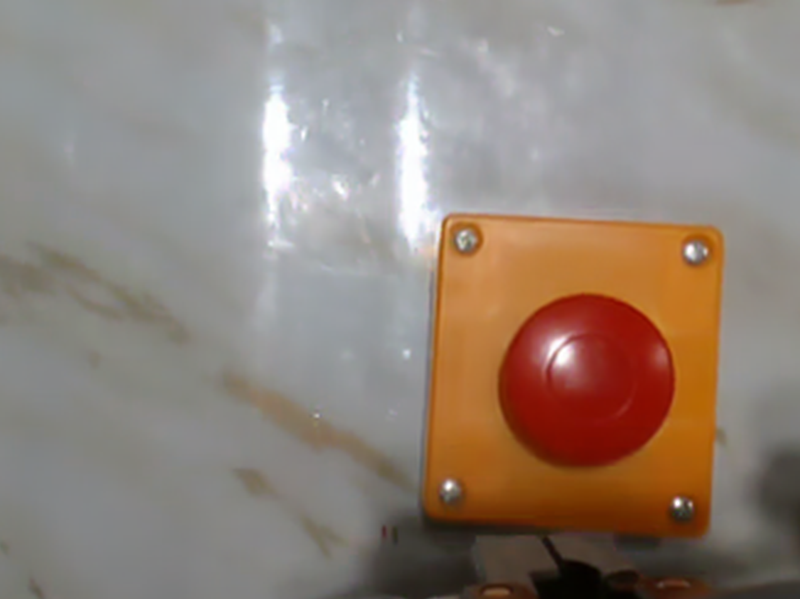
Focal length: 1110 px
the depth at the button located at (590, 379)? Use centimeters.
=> 26.6 centimetres
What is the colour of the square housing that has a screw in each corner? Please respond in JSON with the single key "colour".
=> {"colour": "orange"}
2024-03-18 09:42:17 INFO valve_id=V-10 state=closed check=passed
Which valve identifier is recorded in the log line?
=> V-10
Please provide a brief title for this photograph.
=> Push Button on a Marbled Surface
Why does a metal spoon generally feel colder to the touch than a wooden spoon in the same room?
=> Metal conducts heat away from the hand more quickly than wood does.
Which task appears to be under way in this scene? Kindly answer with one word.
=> Pressing
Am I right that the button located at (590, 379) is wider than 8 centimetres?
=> no
